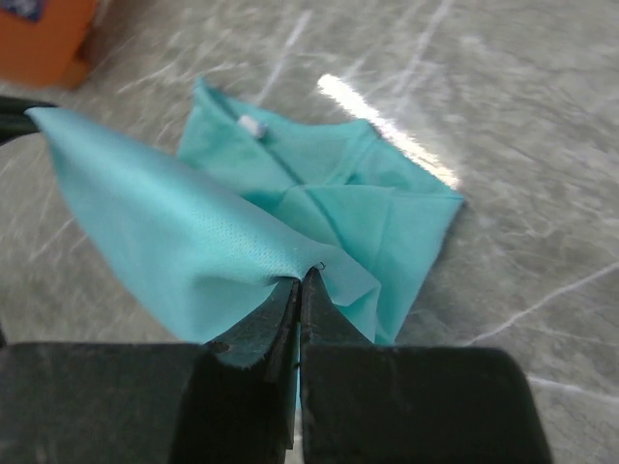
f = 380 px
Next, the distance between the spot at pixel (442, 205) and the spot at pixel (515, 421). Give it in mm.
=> 220 mm
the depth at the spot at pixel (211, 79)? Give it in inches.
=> 13.1 in
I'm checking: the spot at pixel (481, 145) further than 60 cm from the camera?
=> no
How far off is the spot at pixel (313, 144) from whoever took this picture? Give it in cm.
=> 28.4 cm
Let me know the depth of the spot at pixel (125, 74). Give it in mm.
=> 387 mm
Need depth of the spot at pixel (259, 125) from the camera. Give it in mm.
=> 299 mm
